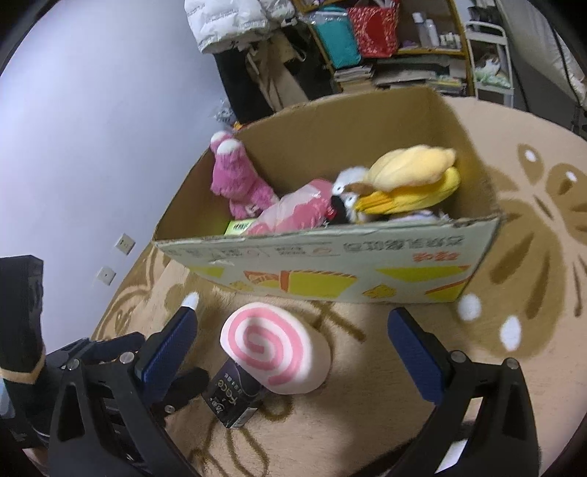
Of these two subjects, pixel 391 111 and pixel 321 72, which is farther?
pixel 321 72

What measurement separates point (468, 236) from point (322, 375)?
13.0cm

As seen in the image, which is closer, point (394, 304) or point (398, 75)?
point (394, 304)

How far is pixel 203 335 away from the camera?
0.228m

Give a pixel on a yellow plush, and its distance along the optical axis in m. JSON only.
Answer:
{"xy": [414, 176], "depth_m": 0.105}

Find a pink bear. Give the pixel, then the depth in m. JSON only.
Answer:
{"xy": [234, 176], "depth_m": 0.200}

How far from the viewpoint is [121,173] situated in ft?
2.797

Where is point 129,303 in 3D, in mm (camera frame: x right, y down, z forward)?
(-324, 120, 354)

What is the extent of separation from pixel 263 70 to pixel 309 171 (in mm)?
1002

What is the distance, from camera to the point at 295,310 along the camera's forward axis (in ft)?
0.668

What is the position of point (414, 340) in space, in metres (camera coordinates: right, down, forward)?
(0.050, 0.040, 0.076)

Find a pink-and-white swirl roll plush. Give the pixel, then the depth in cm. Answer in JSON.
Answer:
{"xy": [271, 348], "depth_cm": 13.8}

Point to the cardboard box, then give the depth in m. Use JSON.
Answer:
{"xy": [330, 257], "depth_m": 0.115}

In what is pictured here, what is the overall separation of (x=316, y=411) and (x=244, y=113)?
1231mm

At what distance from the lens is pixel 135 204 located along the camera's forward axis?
0.957m

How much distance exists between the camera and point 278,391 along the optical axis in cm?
12.1

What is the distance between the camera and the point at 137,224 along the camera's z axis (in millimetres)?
990

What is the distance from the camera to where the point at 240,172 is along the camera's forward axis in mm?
198

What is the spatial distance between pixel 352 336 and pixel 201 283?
20.2 cm

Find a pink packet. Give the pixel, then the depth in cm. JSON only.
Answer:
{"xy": [293, 212], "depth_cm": 22.0}

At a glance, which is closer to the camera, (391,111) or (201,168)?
(391,111)

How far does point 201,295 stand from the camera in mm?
265

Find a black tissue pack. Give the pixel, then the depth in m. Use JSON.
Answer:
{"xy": [234, 400], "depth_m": 0.151}
